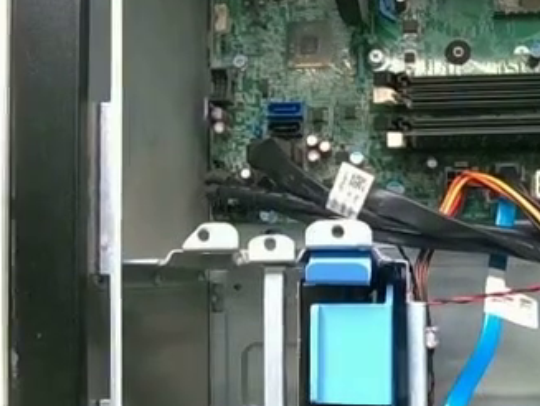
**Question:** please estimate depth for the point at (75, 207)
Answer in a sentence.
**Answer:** The image puts the point at (75, 207) at a depth of 168 millimeters.

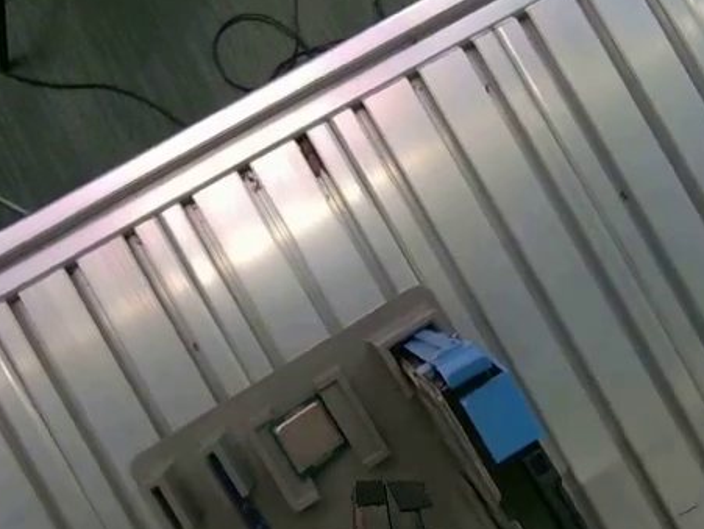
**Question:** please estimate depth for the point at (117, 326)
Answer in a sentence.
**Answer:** The image puts the point at (117, 326) at a depth of 372 millimeters.

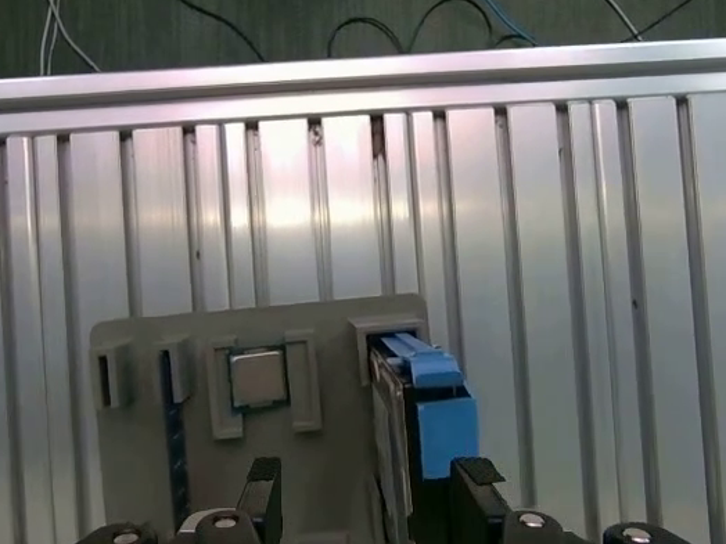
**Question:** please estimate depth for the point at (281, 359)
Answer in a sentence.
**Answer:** The image puts the point at (281, 359) at a depth of 329 millimeters.

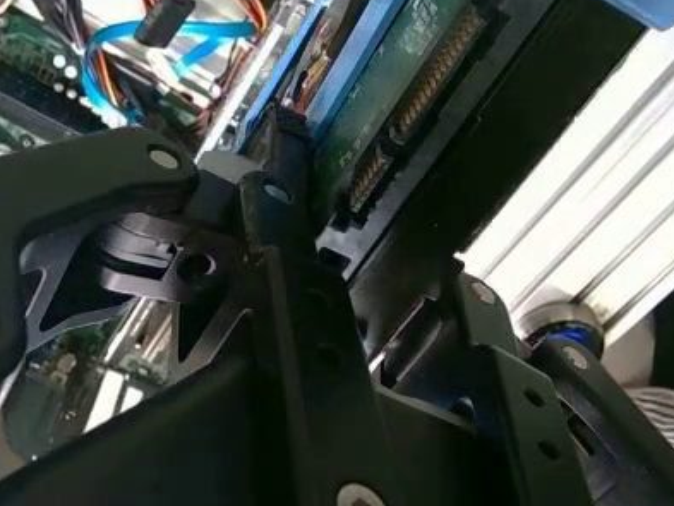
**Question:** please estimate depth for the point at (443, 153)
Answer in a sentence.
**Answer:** The image puts the point at (443, 153) at a depth of 119 millimeters.

